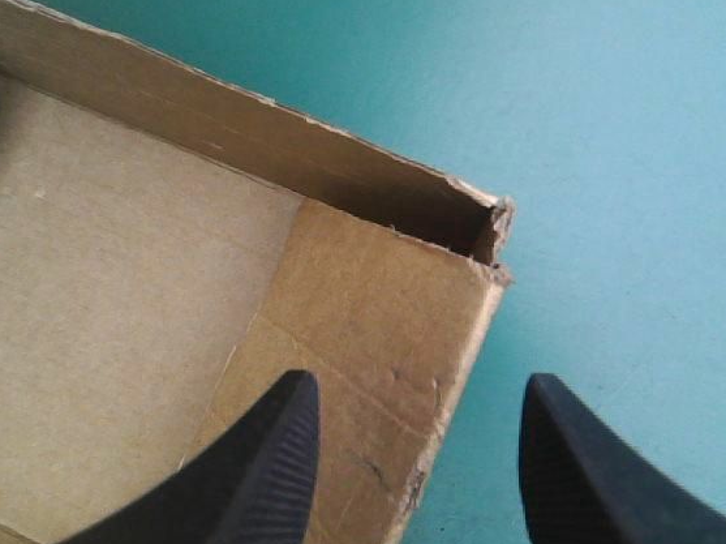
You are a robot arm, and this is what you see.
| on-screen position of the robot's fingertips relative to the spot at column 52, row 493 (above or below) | above |
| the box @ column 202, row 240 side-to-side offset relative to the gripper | 8.9 centimetres to the left |
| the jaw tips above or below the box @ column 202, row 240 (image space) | below |
